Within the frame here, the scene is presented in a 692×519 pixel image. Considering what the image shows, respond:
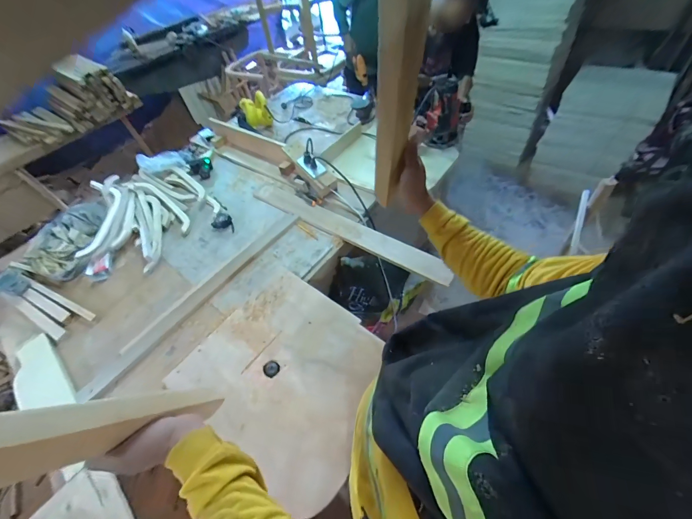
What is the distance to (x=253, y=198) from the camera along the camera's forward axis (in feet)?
4.06

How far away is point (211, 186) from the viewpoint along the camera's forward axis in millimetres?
1304

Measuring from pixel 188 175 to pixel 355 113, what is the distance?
0.84 m

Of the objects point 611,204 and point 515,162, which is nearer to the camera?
point 611,204

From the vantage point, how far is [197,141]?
149.9 cm

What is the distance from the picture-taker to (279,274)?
1004 mm

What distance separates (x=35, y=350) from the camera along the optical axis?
905 mm

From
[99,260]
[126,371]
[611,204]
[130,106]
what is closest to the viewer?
[126,371]

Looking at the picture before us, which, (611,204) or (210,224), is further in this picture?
(611,204)

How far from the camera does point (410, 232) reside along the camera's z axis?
1114 millimetres

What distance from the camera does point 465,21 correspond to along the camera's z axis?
1.21 m

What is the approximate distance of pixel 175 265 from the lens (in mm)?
1065

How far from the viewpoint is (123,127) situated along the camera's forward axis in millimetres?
2007

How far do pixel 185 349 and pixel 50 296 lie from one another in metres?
0.58

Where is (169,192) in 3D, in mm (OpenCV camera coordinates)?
(-777, -296, 1282)

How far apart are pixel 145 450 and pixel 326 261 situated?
2.382 ft

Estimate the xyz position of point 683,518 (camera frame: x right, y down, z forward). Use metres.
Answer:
(0.162, 0.125, 0.140)

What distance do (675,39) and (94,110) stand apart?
3428mm

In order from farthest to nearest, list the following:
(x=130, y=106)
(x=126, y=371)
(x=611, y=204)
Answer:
(x=130, y=106) > (x=611, y=204) > (x=126, y=371)

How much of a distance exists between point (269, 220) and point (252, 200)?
0.15m

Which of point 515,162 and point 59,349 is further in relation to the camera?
point 515,162

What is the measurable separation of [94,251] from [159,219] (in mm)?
243

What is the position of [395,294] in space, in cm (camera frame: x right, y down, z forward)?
(20.8, 14.8, 121.8)
